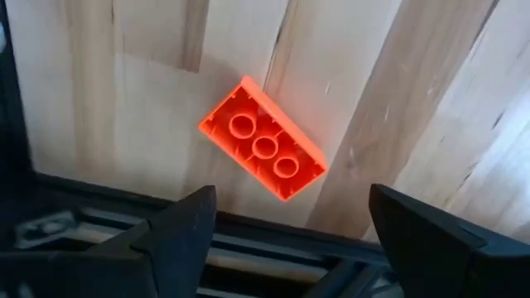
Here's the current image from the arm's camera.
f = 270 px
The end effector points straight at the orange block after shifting 22 mm to the left and 20 mm up.
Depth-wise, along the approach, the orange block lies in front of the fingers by 33 mm.
